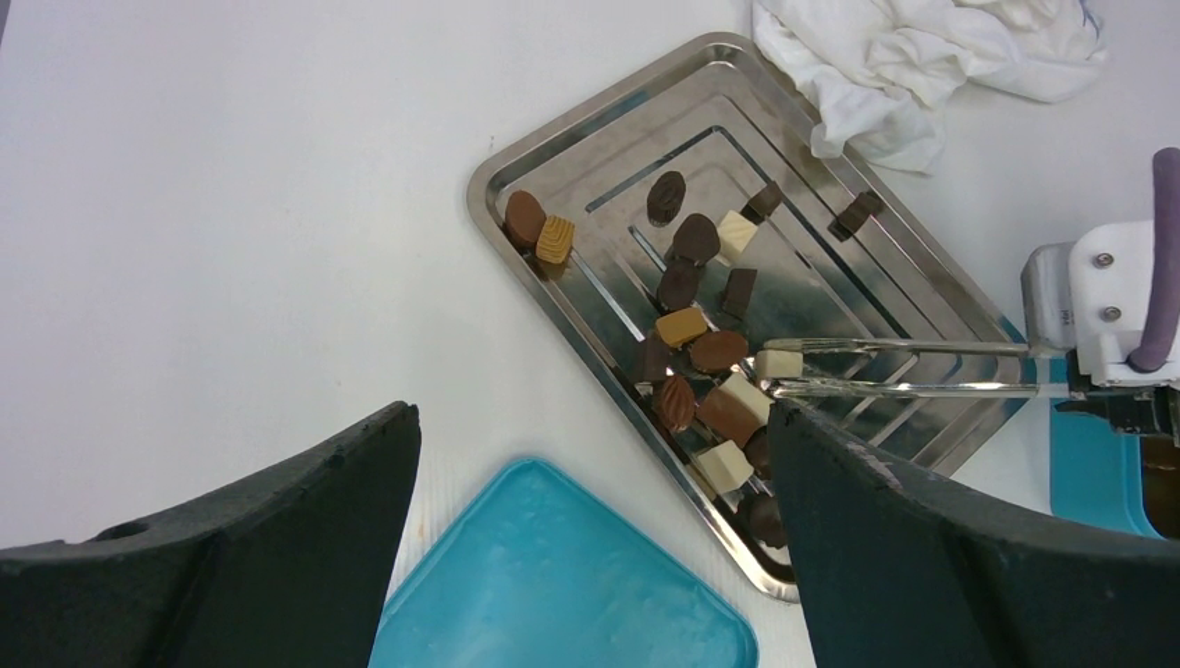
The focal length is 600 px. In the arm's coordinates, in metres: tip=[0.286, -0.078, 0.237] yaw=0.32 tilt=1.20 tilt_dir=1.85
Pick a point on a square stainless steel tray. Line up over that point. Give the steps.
Square stainless steel tray: pixel (706, 117)
Spot straight below the gripper: (562, 480)
Offset right in the image ≈ 0.104 m
Offset up in the image ≈ 0.262 m
Image right, in the arm's axes = (cos(yaw), sin(yaw)) = (cos(0.32), sin(0.32)) = (0.949, 0.315)
Image up, in the arm's axes = (-sin(yaw), cos(yaw)) = (-0.315, 0.949)
Move = offset right × image right + offset up × image up = 0.104 × (0.949, 0.315) + 0.262 × (-0.315, 0.949) = (0.016, 0.281) m
New position = tip + move = (0.286, -0.078) + (0.016, 0.281) = (0.302, 0.203) m
Distance to move = √(0.016² + 0.281²) = 0.281 m
Lined up before the move (within 0.02 m)? 0.281 ≥ 0.02, so no
